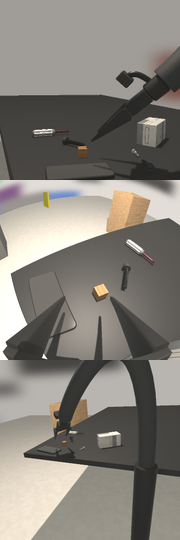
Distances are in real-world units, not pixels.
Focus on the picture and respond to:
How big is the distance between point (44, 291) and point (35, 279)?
41 mm

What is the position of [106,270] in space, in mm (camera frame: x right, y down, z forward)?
(44, 0, 267)

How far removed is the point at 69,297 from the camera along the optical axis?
0.675 feet

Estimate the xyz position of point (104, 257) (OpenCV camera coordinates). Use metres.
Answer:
(0.041, -0.036, 0.297)

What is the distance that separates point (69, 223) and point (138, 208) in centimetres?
128.0

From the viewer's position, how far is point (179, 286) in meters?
0.256

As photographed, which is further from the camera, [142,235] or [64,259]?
[142,235]

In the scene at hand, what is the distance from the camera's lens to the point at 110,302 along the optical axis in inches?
8.18

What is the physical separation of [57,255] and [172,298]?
367 millimetres

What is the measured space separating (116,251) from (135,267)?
0.277ft

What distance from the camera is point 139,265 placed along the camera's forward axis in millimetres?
295

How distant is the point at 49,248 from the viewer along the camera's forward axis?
49.97 inches

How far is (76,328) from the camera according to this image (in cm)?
16.6

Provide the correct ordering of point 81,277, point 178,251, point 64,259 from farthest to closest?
point 178,251
point 64,259
point 81,277

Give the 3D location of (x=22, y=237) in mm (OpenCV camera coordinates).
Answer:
(-1147, -551, 1408)

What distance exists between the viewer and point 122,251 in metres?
0.330

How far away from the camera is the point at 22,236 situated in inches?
56.17

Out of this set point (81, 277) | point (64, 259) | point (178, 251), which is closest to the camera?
point (81, 277)

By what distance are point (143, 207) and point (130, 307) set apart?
184.2 centimetres

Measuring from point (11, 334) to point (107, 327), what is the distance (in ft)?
2.920

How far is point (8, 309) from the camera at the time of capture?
26.92 inches

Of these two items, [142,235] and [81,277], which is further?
[142,235]
